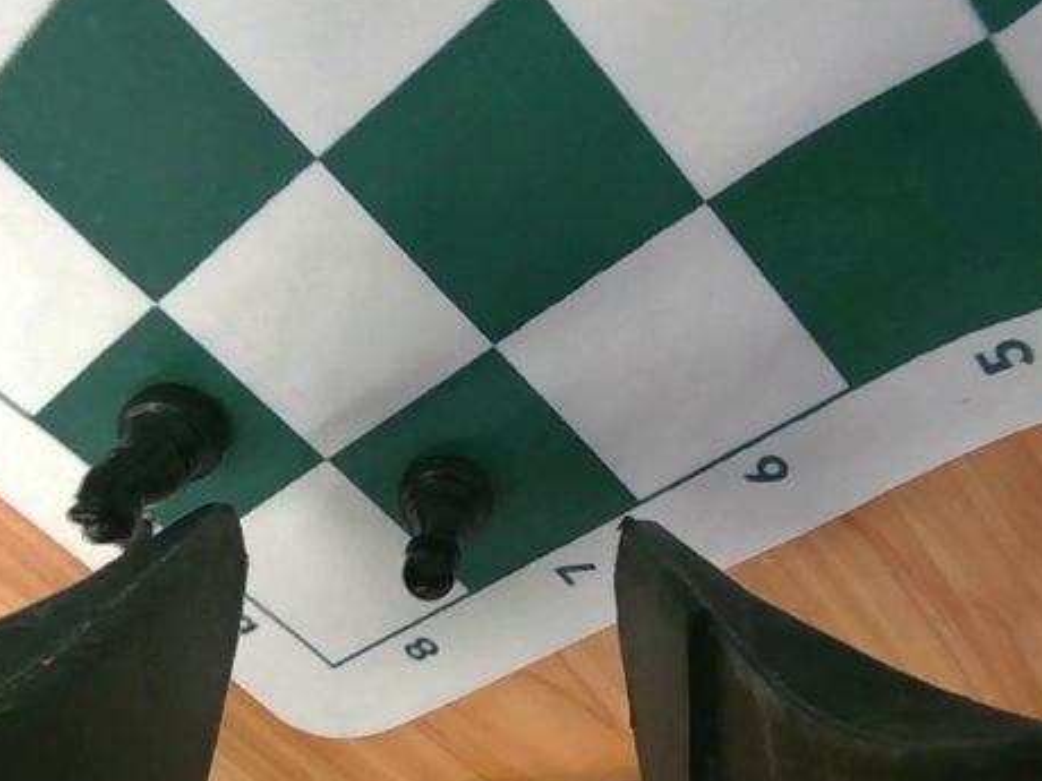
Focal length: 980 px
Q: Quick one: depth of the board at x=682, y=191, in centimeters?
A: It's 12.8 cm away.
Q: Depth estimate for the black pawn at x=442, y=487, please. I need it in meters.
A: Close to 0.157 m.
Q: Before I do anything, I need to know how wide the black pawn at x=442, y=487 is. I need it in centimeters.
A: About 1.2 cm, judging by the image.
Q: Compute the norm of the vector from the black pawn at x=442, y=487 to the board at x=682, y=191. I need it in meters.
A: I'd say 0.060 m.
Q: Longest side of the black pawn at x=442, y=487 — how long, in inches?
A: Best guess, 0.8 in.
